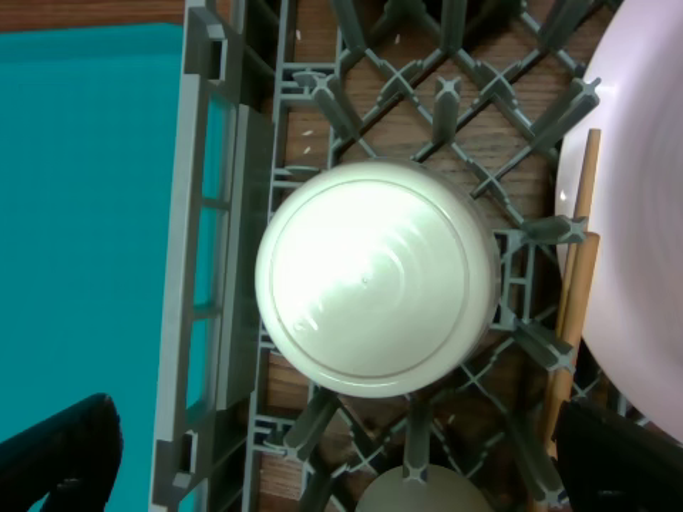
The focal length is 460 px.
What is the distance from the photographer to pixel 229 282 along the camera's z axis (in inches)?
9.32

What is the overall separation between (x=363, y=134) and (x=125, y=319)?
7.96 inches

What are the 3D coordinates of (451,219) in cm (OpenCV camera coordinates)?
(4.3, -1.4, 18.1)

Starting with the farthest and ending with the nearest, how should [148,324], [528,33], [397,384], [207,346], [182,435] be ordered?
1. [148,324]
2. [528,33]
3. [207,346]
4. [182,435]
5. [397,384]

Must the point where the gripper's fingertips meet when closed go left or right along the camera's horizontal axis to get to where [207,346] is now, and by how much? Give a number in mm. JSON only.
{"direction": "left", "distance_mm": 68}

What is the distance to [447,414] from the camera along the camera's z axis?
27.1cm

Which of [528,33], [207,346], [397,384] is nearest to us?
[397,384]

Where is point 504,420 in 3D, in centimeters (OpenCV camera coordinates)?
(9.2, 9.3, 26.1)

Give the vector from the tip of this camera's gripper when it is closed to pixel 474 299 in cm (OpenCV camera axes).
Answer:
(5.3, -1.7, 8.7)

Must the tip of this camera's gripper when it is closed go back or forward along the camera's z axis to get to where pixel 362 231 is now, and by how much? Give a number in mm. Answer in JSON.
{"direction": "forward", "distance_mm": 92}

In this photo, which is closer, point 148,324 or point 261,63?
point 261,63

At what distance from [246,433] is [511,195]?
210 mm

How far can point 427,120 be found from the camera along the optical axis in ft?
0.865

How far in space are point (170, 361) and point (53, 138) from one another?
0.225m

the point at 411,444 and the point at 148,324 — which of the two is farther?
the point at 148,324

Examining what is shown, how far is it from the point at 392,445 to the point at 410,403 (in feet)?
0.090

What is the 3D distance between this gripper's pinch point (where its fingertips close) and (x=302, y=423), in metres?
0.126

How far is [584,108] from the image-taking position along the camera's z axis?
0.182m

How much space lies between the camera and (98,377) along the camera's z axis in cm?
31.8

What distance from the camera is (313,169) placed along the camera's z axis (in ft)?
0.896

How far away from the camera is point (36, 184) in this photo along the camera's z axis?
1.076 feet

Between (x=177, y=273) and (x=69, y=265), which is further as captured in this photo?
(x=69, y=265)

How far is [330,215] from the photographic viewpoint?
0.621ft

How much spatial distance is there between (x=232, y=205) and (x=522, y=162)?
0.164 m

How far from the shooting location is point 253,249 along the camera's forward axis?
0.851 ft

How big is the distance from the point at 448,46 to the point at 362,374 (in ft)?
0.602

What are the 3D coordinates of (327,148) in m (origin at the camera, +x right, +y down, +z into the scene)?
(-0.008, -0.066, 0.285)
